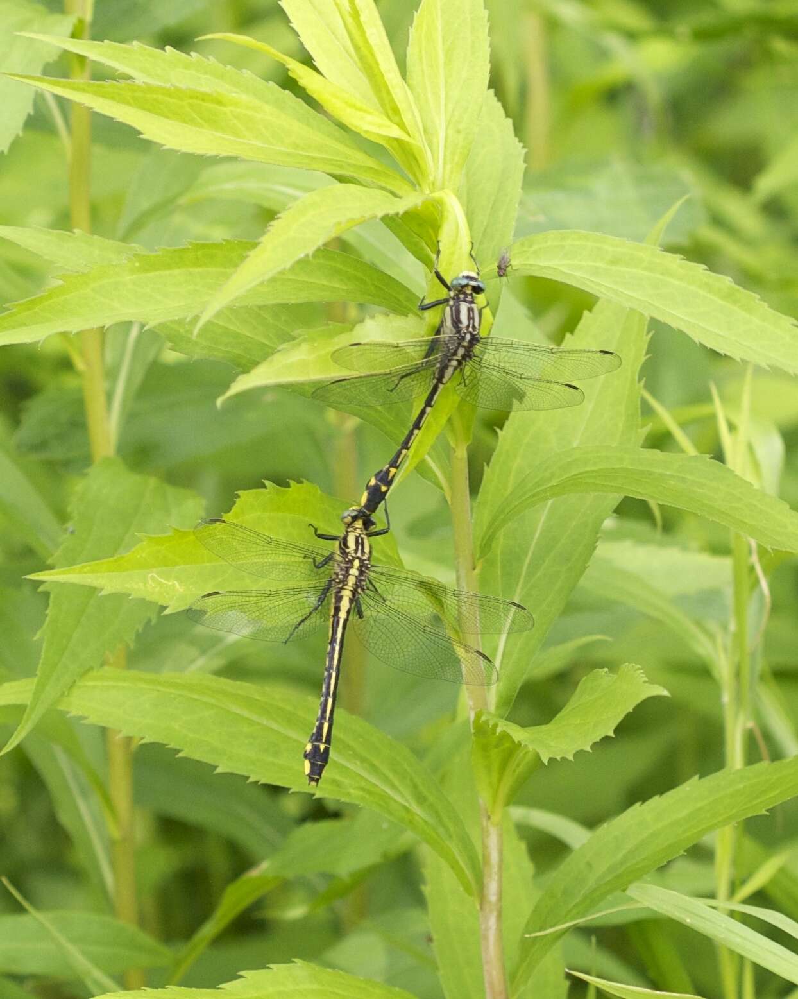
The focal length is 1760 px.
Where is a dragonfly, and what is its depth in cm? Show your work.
Pixel: (344, 598)
Edges: (194, 532), (532, 625)
Size in the image = sqrt((532 - 194)^2 + (625 - 532)^2) = 351 px
Physical size: about 6.8 cm
Depth = focal length * physical size / size in the image = 1760 * 6.8 / 351 = 34.1 cm
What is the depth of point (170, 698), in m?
0.302
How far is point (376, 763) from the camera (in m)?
0.304
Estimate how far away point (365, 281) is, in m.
0.285
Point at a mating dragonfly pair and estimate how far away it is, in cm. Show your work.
Pixel: (349, 570)
Edges: (305, 769), (480, 281)
Size in the image = sqrt((480 - 305)^2 + (769 - 281)^2) = 518 px
Physical size: about 9.5 cm
Depth = focal length * physical size / size in the image = 1760 * 9.5 / 518 = 32.3 cm
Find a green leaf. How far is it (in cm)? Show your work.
Pixel: (561, 520)
Edges: (496, 712), (615, 305)
Size in the image = sqrt((615 - 496)^2 + (712 - 305)^2) = 424 px
Physical size: about 7.5 cm
Depth = focal length * physical size / size in the image = 1760 * 7.5 / 424 = 31.1 cm
